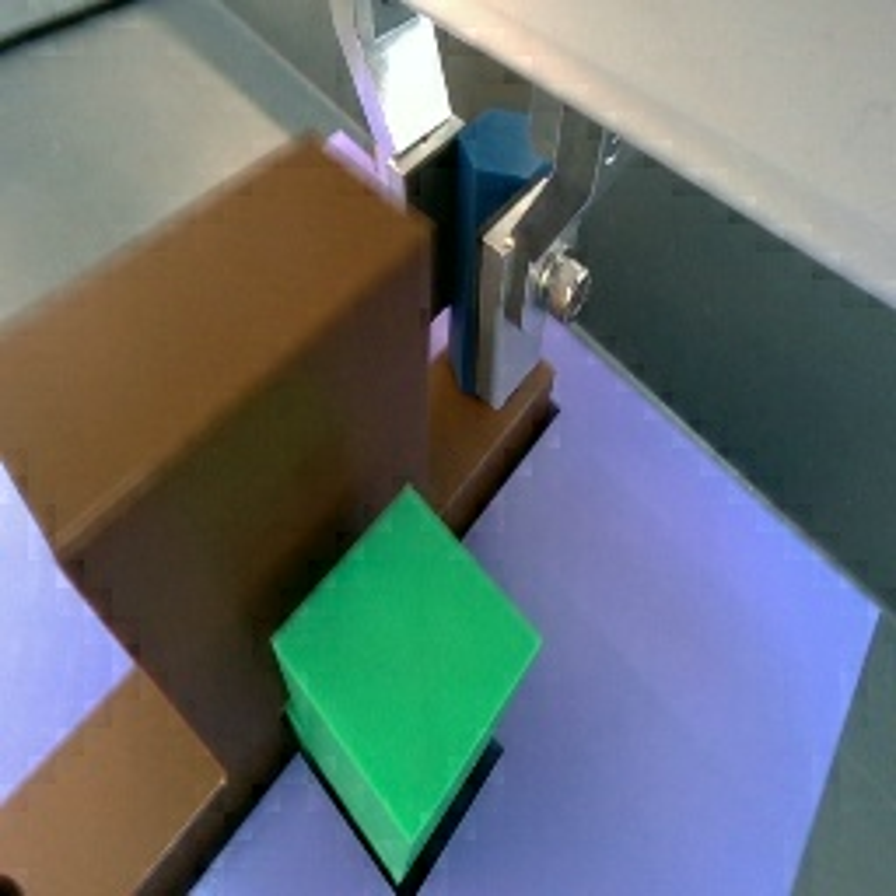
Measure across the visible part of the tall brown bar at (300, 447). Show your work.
Real size ≈ 5.4 cm
Edges: (79, 583), (425, 371)
Apparent size = √((425 - 79)² + (583 - 371)²) = 406 px
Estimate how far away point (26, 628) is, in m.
0.131
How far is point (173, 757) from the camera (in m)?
0.111
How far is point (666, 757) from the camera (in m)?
0.133
